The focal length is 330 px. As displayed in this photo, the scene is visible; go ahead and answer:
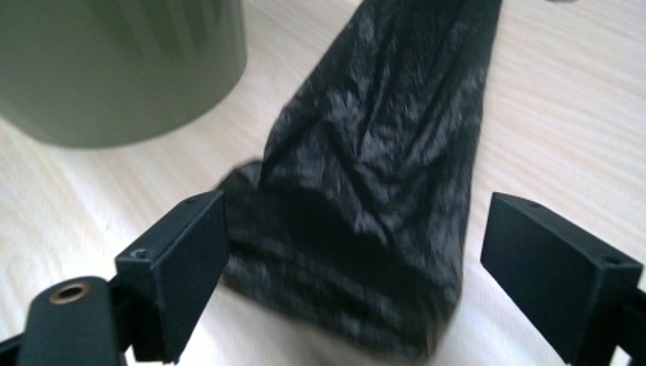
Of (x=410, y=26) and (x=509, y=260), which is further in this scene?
(x=410, y=26)

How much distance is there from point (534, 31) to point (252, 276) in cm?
28.8

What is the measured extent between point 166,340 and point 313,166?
0.371 ft

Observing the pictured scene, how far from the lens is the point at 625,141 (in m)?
0.203

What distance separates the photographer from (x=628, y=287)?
0.201 feet

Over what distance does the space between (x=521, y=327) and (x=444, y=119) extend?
116 millimetres

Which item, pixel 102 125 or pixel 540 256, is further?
pixel 102 125

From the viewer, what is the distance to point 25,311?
13.9 centimetres

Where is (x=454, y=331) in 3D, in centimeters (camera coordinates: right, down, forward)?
(5.7, 6.5, 14.3)

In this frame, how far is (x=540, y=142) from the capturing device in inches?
7.92

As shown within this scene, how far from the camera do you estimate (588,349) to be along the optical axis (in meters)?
0.065

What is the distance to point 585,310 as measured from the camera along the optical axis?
0.064 m

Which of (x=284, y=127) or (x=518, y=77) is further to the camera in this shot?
(x=518, y=77)

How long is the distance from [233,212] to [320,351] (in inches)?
2.83

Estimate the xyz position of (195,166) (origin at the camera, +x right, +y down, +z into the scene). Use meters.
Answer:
(-0.071, -0.009, 0.186)

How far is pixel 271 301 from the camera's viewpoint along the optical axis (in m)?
0.138

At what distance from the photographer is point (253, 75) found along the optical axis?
0.230 m

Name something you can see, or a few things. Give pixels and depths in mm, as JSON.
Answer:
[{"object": "bin", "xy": [121, 61], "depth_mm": 152}]
